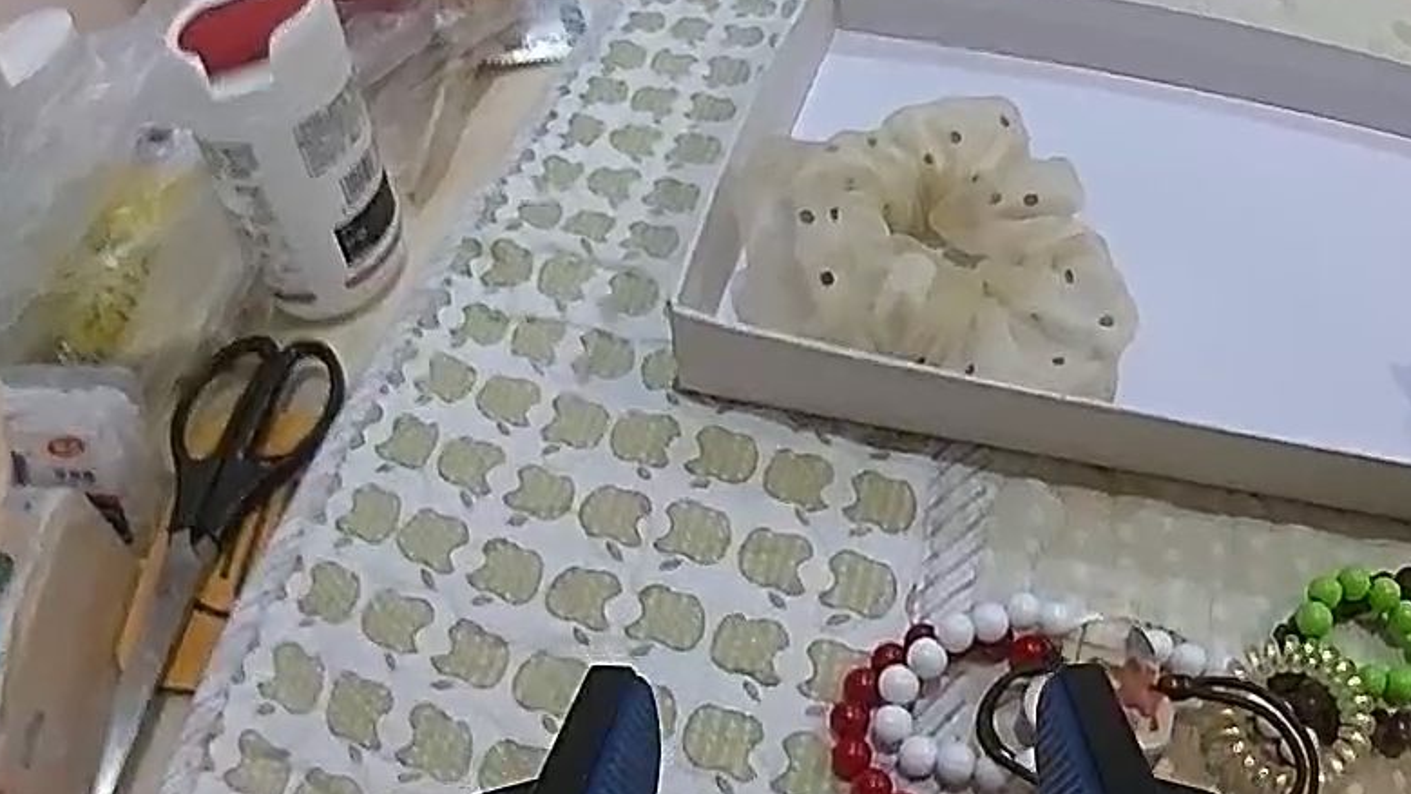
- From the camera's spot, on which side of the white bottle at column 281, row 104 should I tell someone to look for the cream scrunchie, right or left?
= right
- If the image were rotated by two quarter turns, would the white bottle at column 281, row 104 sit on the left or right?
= right
